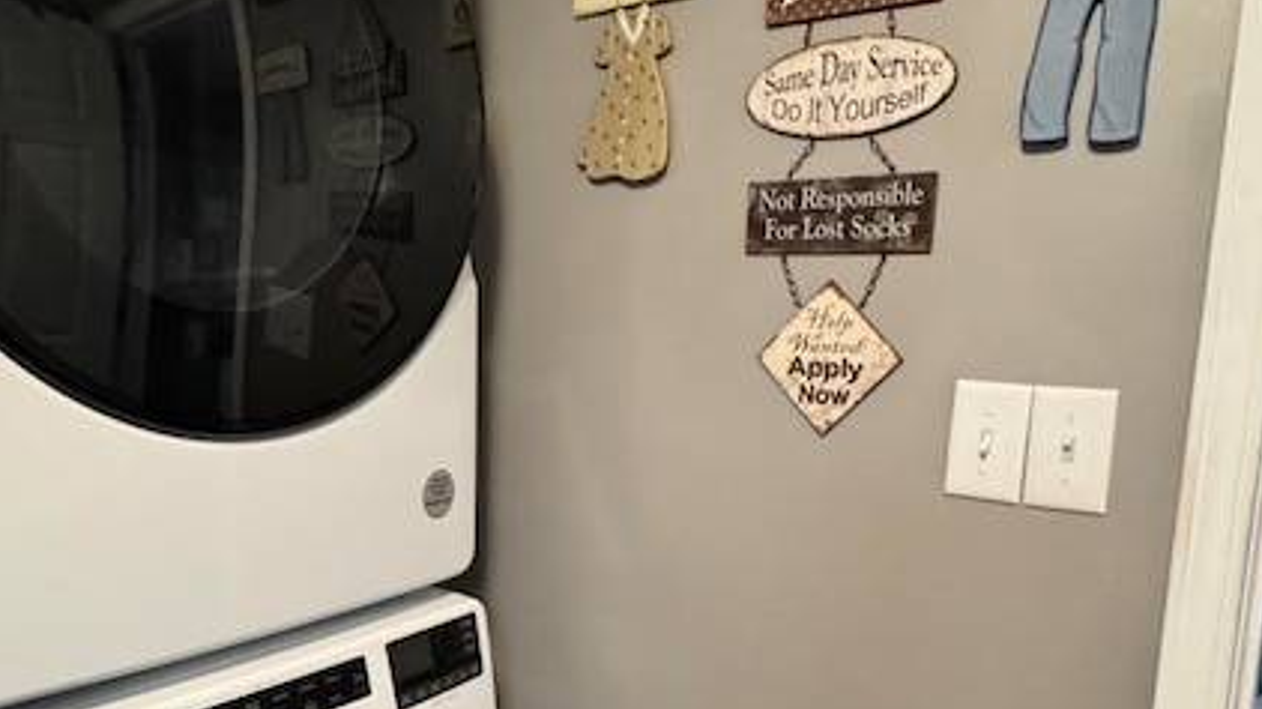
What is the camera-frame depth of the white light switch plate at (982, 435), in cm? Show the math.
Opposite edges: (994, 382), (980, 501)
Actual size parallel to the image plane ≈ 12.0 cm
Size in pixels = √((994 - 980)² + (501 - 382)²) = 120 px
Focal length ≈ 1000 px
Depth = focal length · actual size / size in pixels = 1000 · 12.0 / 120 = 100.0 cm
